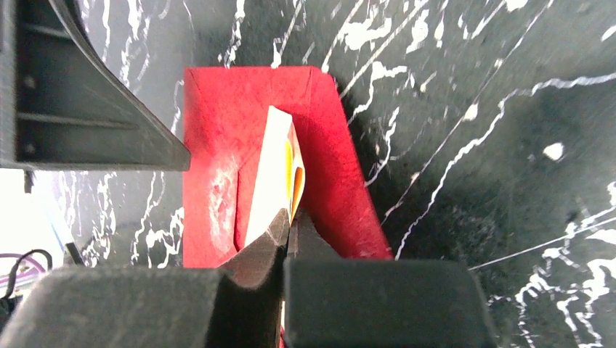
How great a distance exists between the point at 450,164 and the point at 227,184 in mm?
131

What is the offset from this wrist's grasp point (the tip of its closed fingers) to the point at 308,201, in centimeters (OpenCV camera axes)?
(0.8, -0.6, 0.1)

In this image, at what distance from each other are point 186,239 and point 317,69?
16.2cm

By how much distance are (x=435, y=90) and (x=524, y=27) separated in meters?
0.031

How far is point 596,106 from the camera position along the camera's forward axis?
0.287 ft

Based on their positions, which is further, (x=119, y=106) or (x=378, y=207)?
(x=119, y=106)

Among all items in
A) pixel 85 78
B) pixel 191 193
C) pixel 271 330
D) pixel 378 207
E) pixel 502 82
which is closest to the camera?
pixel 271 330

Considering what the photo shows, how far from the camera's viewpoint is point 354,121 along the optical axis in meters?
0.136

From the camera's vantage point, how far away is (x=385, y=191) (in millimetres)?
132

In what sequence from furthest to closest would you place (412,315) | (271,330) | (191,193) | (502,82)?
1. (191,193)
2. (502,82)
3. (271,330)
4. (412,315)

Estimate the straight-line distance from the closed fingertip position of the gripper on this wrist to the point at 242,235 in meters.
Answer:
0.059

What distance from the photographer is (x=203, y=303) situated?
3.6 centimetres

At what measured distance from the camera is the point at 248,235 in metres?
0.188

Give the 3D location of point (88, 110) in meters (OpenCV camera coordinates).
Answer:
(-0.112, -0.034, 0.159)

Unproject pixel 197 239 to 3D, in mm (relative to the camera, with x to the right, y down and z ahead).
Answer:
(-79, 45, 224)

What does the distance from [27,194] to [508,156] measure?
77.5 cm

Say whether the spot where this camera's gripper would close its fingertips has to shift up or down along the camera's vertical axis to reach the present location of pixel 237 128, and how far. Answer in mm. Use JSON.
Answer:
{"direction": "up", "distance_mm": 46}

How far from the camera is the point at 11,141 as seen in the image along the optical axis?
137mm

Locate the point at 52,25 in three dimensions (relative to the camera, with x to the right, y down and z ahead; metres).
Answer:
(-0.117, -0.070, 0.143)

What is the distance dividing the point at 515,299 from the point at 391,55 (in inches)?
3.87

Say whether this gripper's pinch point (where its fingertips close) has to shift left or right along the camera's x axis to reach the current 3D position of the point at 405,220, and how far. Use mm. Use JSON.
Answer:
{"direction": "right", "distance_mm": 47}

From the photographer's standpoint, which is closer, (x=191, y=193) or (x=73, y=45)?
(x=73, y=45)

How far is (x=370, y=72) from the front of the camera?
129mm

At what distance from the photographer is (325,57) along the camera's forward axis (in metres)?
0.141

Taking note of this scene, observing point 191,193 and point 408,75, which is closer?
point 408,75

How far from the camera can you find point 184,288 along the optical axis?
3.3 cm

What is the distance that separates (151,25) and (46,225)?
1.676 ft
